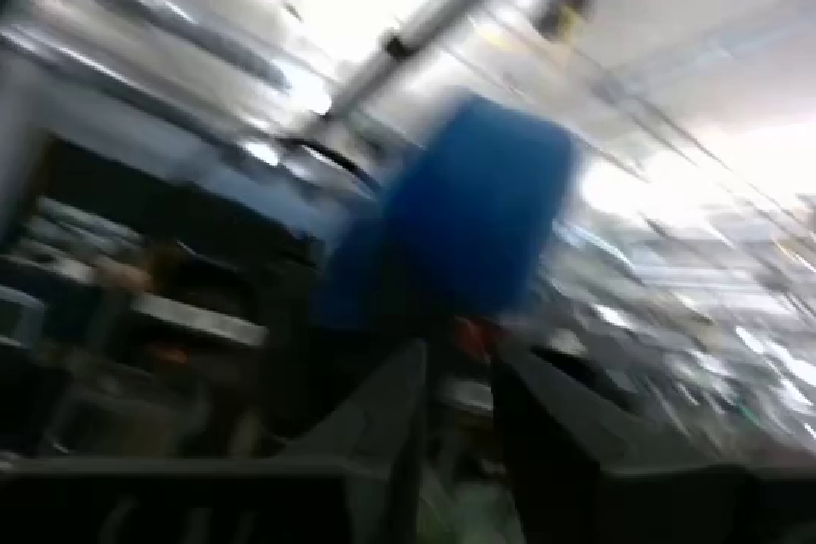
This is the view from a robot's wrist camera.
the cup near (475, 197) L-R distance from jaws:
1.0 centimetres right
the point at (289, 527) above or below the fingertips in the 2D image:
below
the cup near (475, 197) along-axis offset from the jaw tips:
5.5 centimetres
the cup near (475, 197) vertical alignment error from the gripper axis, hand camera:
2.5 centimetres up
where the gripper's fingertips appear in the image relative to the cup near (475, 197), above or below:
below
